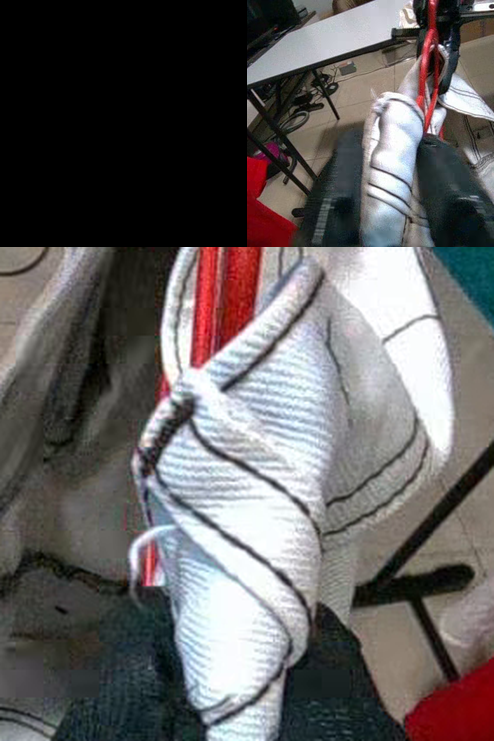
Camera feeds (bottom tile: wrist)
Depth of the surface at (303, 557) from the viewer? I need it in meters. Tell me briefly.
From where the picture was taken, the surface at (303, 557) is about 0.065 meters away.
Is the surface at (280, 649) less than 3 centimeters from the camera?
No
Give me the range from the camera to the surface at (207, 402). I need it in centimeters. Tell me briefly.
From where the picture was taken, the surface at (207, 402) is about 6.2 centimeters away.
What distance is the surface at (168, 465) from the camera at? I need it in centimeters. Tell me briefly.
Relative to the camera, the surface at (168, 465) sits at a depth of 6.4 centimeters.
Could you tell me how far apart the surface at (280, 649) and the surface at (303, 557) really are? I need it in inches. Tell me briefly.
The straight-line distance between the surface at (280, 649) and the surface at (303, 557) is 0.3 inches.
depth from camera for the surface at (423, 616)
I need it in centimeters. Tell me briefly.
The surface at (423, 616) sits 108.5 centimeters from the camera.
